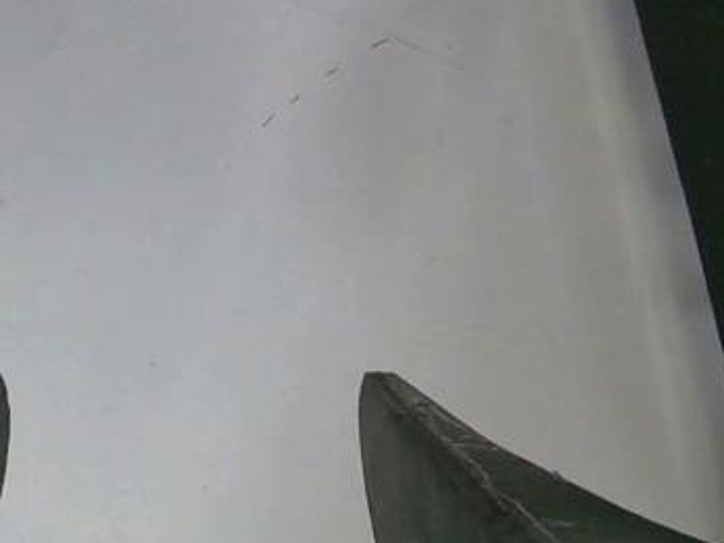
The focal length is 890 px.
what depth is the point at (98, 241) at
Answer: 23.3 cm, roughly.
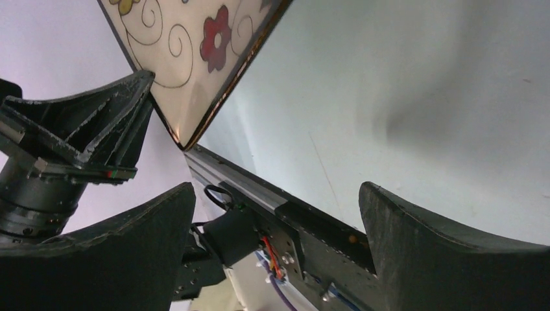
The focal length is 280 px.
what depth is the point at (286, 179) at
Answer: 27.4 cm, roughly.
